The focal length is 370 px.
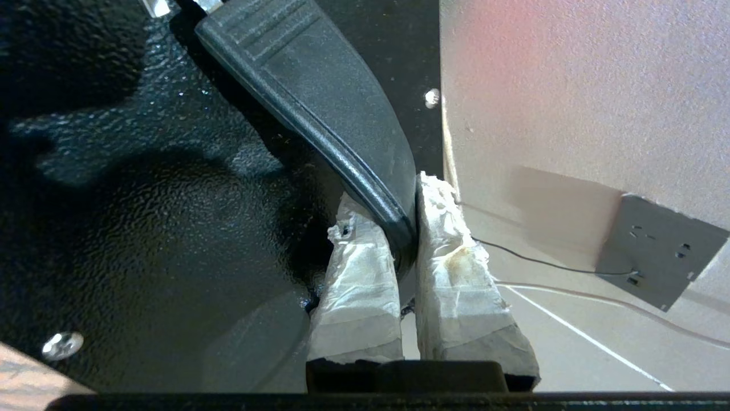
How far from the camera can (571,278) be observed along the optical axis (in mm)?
603

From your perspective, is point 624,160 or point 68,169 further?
point 624,160

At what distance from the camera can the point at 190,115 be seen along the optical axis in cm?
9.9

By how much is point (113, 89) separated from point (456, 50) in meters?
0.406

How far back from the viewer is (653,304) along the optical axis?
0.508 meters

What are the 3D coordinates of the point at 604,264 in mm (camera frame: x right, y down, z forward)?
(344, 85, 518)

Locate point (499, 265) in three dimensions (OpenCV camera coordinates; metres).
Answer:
(0.273, 0.121, 0.740)

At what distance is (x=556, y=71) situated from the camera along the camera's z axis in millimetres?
363

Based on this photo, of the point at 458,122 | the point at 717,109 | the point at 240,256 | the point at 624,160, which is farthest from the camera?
the point at 458,122

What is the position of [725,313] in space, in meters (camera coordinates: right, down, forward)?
(0.438, 0.131, 0.437)

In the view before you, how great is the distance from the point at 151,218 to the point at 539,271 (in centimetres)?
67.8

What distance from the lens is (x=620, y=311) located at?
0.574 m

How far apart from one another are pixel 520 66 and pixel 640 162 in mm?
158

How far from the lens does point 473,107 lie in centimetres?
47.6

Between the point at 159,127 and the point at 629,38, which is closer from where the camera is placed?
the point at 159,127

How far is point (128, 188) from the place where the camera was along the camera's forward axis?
10.0cm

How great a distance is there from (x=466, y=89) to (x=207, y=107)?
1.361ft

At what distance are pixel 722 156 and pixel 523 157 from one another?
19.6 centimetres

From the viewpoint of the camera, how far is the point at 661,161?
35.6 centimetres

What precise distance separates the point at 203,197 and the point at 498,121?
0.428 meters

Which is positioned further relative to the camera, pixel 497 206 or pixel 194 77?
pixel 497 206

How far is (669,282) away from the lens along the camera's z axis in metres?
0.459

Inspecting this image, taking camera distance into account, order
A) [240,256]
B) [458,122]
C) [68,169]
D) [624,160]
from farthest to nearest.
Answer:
[458,122], [624,160], [240,256], [68,169]
